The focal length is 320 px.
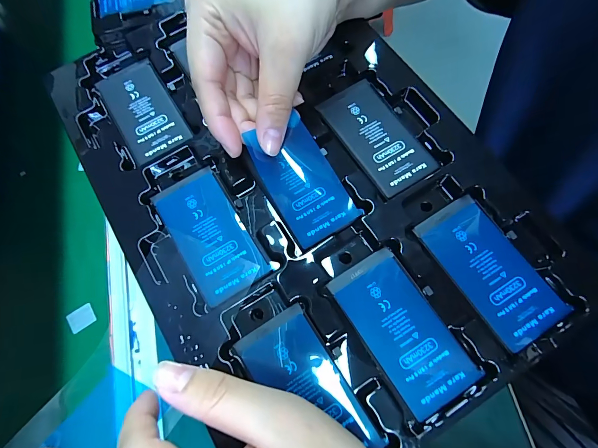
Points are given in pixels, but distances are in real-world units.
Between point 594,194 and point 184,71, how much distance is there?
28.6 cm

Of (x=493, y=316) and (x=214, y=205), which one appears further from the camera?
(x=214, y=205)

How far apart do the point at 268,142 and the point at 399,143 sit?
0.291 feet

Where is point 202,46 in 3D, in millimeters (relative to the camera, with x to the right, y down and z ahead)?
(-50, -93, 170)

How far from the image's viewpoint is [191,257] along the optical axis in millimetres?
196

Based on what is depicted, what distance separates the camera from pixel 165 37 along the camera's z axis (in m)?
0.25

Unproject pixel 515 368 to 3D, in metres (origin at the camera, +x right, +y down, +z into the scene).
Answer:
(0.114, 0.077, 0.167)

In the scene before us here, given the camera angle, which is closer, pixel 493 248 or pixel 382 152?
pixel 493 248

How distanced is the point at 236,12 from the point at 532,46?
184 millimetres

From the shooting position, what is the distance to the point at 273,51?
171 mm

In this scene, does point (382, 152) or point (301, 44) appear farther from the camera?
point (382, 152)

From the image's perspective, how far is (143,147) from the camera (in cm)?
22.4

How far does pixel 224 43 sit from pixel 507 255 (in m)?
0.20

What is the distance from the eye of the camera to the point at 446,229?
0.20 meters

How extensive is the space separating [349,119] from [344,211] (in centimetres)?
6.9

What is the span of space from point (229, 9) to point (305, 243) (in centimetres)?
13.1

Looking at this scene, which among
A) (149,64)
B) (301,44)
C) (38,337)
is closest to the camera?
(301,44)

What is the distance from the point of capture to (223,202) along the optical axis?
20.9cm

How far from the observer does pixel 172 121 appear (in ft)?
0.75

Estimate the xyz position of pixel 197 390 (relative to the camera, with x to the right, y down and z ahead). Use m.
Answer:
(-0.042, 0.068, 0.128)

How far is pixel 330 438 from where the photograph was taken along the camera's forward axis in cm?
12.3

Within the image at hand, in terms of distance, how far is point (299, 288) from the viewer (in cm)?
18.5

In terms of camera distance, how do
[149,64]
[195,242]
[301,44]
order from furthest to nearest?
[149,64]
[195,242]
[301,44]
